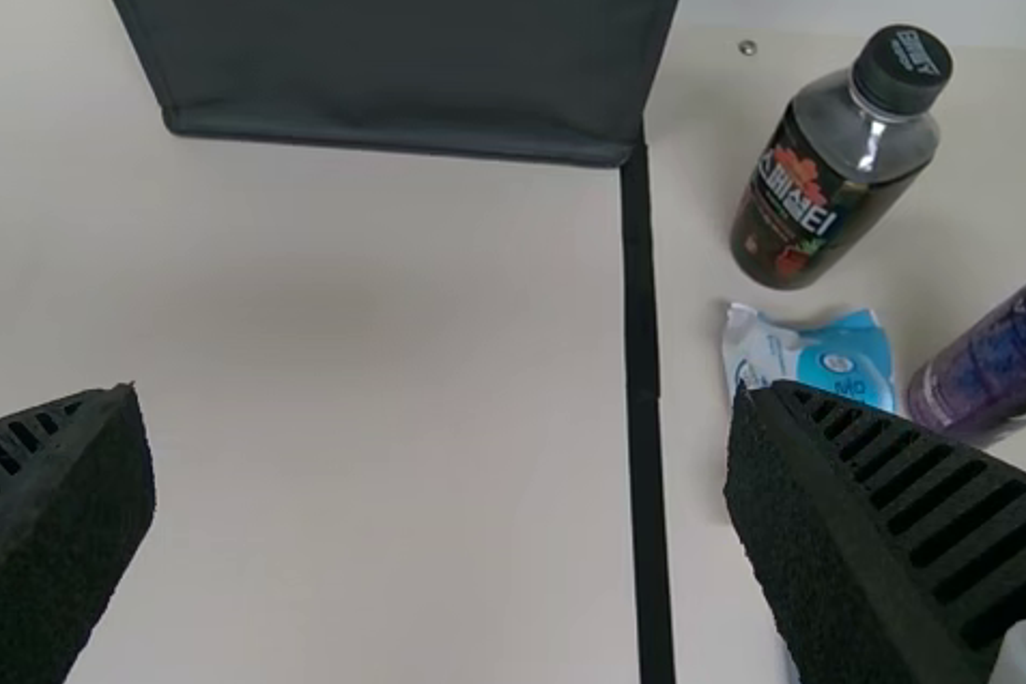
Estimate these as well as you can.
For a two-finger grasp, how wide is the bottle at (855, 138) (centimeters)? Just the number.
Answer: 7.1
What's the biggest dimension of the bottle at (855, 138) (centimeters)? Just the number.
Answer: 16.1
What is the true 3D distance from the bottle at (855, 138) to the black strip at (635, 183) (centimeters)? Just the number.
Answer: 15.9
